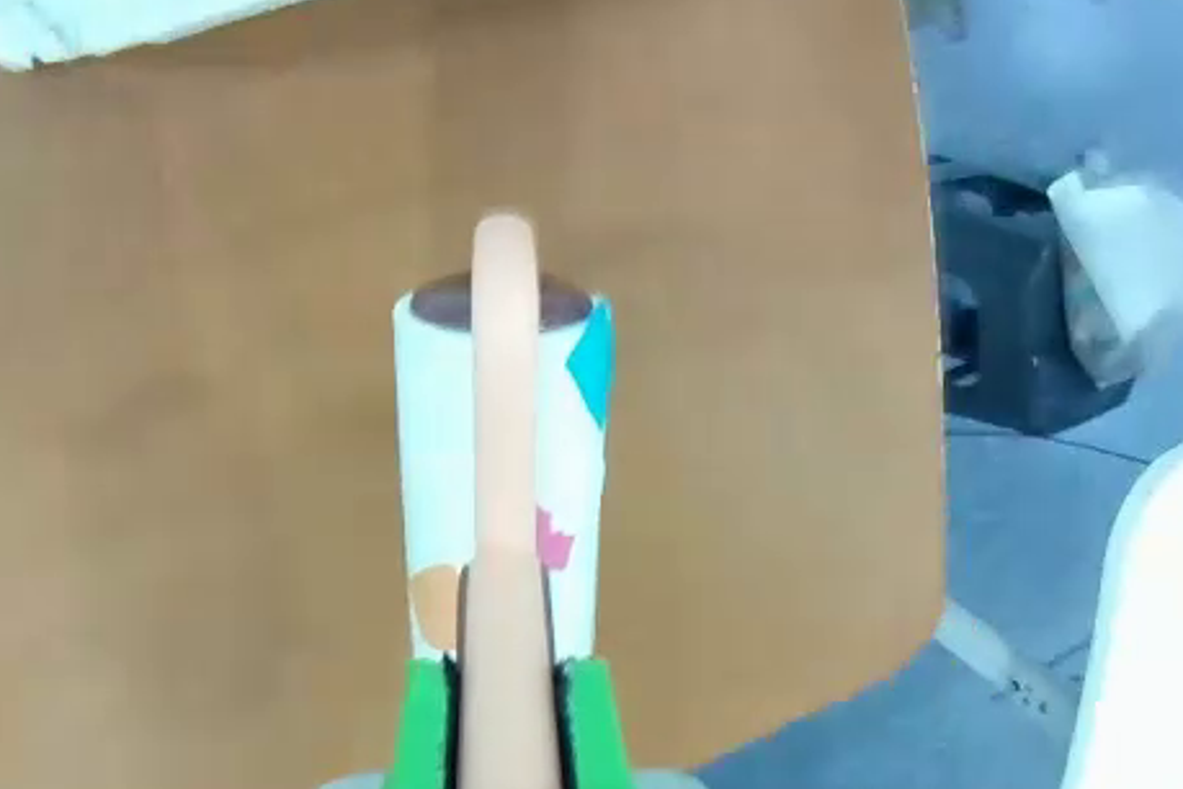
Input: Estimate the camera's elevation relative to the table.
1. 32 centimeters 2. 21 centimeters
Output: 1
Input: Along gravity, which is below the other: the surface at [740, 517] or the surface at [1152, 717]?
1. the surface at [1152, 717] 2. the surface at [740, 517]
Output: 2
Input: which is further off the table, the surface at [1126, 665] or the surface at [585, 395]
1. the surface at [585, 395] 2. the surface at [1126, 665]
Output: 1
